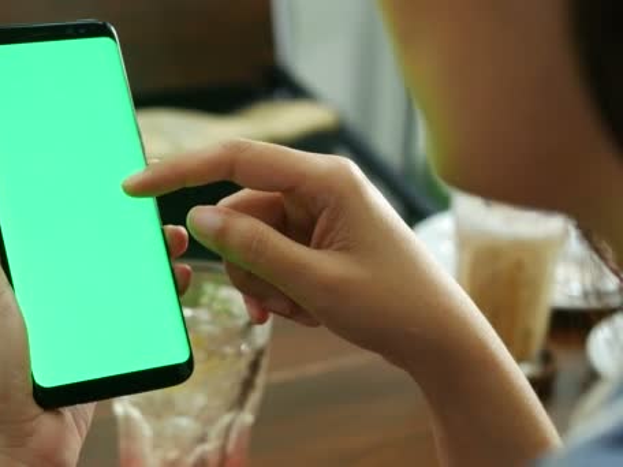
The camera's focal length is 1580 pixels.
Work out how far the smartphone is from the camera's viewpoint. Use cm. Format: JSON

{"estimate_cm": 60.6}

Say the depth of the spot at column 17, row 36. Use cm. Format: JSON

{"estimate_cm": 60.8}

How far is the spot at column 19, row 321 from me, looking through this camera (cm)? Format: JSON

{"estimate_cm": 59.2}

